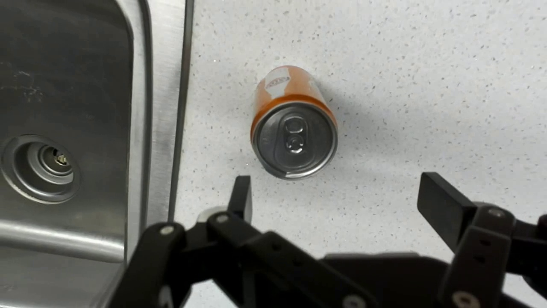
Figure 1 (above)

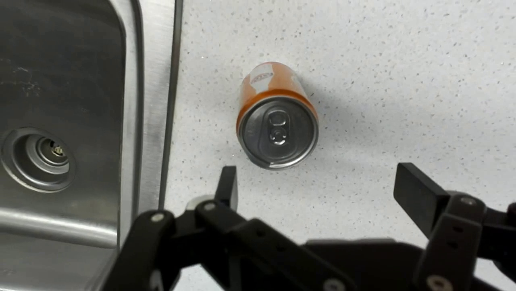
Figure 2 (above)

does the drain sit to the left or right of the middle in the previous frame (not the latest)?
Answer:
left
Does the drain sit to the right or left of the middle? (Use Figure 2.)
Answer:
left
